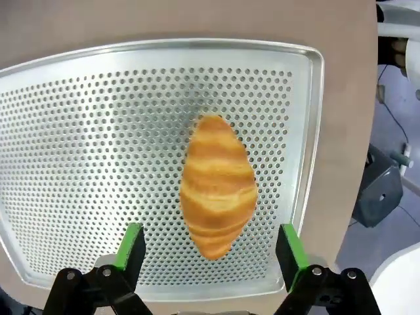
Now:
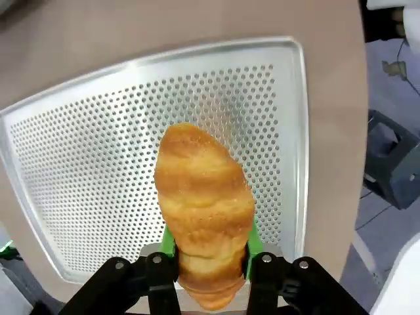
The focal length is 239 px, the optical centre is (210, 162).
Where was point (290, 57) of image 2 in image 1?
[309, 68]
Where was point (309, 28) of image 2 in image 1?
[332, 40]
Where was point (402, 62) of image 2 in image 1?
[382, 85]
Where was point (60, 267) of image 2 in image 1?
[21, 267]
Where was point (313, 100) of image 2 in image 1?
[325, 113]
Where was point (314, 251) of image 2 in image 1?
hidden
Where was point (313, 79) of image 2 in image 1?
[328, 92]
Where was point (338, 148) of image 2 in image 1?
[339, 165]
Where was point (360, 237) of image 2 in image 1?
hidden
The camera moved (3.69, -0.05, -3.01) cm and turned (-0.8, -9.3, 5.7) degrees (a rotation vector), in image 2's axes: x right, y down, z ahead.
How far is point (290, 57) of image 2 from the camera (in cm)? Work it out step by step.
Match in image 1: (309, 68)
Lens distortion: too large to triangulate
Depth ≈ 20.9 cm
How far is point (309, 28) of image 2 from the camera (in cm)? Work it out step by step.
Match in image 1: (332, 40)
Lens distortion: too large to triangulate
Depth ≈ 19.8 cm
